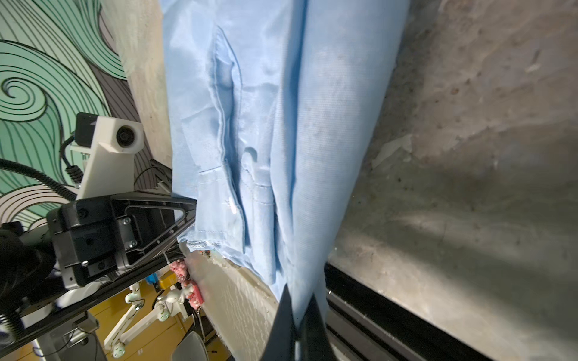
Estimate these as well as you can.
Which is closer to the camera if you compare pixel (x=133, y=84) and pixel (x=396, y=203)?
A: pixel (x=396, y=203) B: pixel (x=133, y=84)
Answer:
A
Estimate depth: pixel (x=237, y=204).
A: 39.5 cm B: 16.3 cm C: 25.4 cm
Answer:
B
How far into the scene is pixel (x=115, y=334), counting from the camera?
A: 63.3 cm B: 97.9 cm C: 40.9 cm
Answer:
B
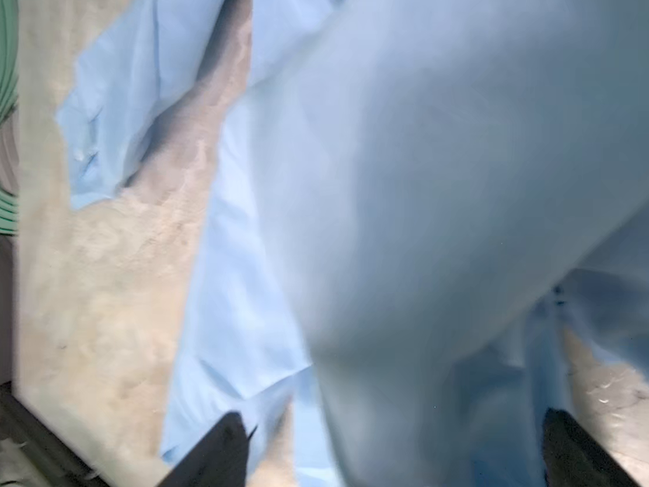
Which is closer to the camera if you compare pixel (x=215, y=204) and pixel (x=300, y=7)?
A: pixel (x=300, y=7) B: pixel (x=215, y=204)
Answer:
A
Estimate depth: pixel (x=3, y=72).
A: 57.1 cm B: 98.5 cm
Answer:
A
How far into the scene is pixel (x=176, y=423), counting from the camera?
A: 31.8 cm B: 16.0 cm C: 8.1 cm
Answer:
A
